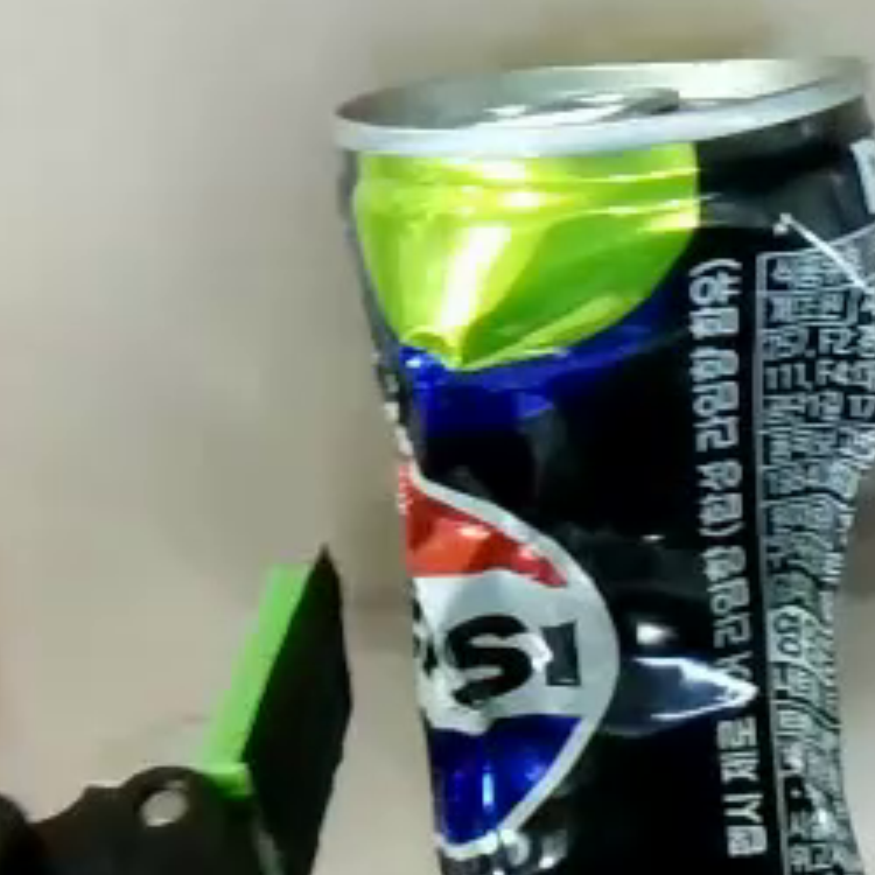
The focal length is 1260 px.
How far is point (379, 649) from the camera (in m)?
0.159
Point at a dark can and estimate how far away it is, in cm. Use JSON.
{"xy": [628, 512], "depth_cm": 10.6}
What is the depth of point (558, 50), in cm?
14.1
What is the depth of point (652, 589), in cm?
10.8
